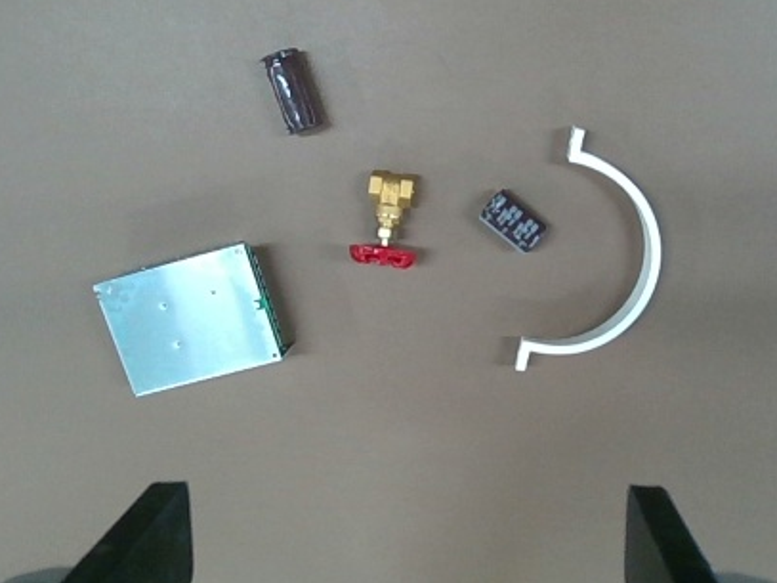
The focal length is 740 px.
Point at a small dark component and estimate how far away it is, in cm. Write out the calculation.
Pixel: (506, 215)
Opposite edges: (489, 201), (537, 242)
Size in pixels = √((537 - 489)² + (242 - 201)²) = 63 px
True size ≈ 4.9 cm
Depth = focal length × true size / size in pixels = 740 × 4.9 / 63 = 57.6 cm
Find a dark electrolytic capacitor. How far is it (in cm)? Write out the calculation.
Pixel: (289, 75)
Opposite edges: (280, 50), (310, 131)
Size in pixels = √((310 - 280)² + (131 - 50)²) = 86 px
True size ≈ 6.4 cm
Depth = focal length × true size / size in pixels = 740 × 6.4 / 86 = 55.1 cm
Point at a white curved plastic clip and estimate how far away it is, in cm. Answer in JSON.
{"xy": [598, 335], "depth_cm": 59.0}
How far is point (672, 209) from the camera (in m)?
0.59
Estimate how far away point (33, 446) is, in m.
0.65
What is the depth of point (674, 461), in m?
0.63
